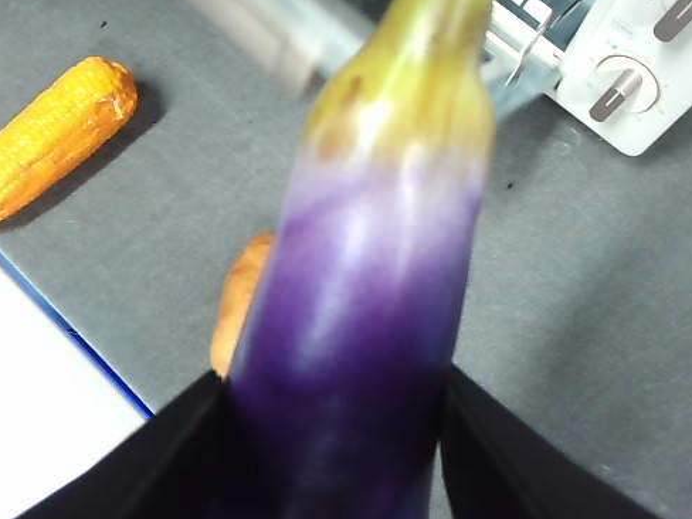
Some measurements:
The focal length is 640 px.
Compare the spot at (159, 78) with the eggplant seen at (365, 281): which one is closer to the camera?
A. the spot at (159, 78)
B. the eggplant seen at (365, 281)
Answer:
B
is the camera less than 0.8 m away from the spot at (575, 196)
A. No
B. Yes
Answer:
B
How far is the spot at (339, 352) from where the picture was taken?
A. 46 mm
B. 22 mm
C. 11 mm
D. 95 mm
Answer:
D
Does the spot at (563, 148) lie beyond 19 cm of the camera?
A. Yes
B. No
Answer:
A
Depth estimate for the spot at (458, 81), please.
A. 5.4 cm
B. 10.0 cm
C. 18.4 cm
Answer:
B
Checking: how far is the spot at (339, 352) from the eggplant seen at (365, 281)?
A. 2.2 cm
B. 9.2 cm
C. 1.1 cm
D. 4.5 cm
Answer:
C
